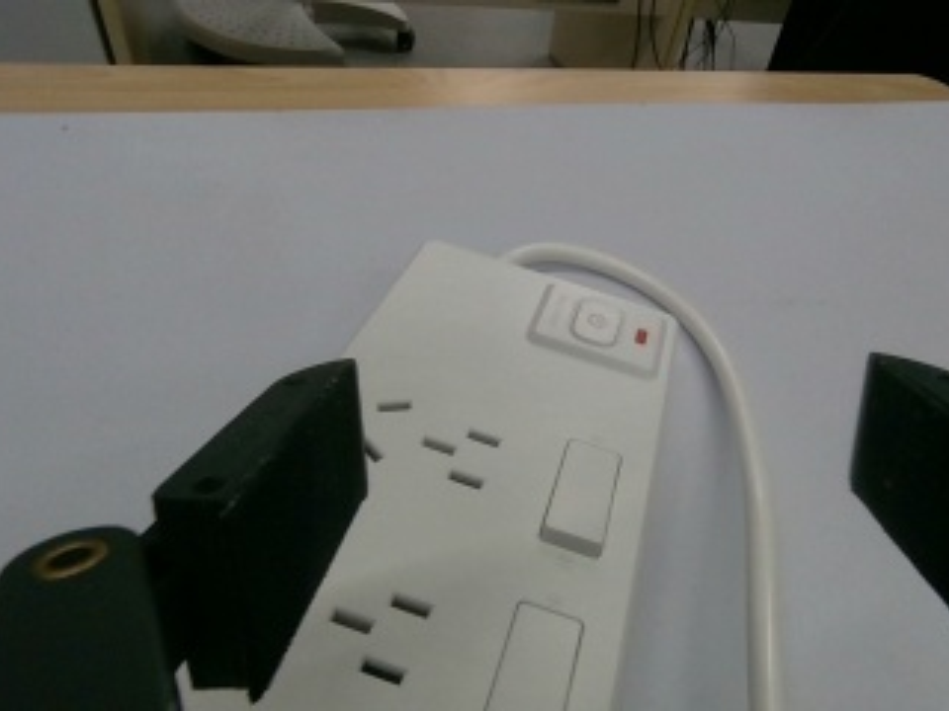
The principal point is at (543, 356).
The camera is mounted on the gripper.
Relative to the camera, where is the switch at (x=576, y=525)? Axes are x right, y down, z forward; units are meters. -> 0.007, 0.037, 0.142
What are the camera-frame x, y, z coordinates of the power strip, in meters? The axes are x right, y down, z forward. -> -0.015, 0.051, 0.125
